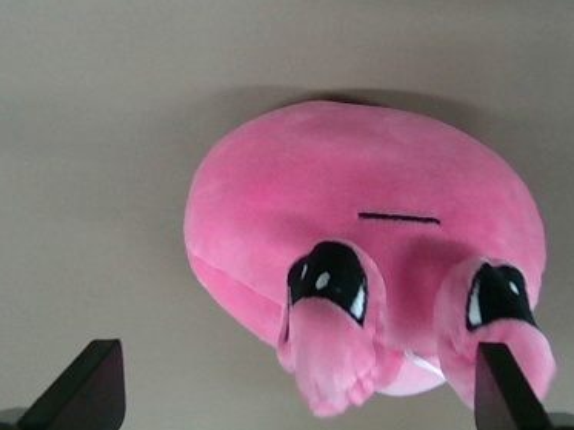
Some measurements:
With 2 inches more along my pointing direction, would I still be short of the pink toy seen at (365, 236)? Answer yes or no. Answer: Yes.
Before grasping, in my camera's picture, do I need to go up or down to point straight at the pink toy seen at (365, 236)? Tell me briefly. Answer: Up, in the camera frame.
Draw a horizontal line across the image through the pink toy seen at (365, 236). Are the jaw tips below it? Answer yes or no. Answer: Yes.
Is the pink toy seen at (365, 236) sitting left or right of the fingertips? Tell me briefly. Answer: Right, I think.
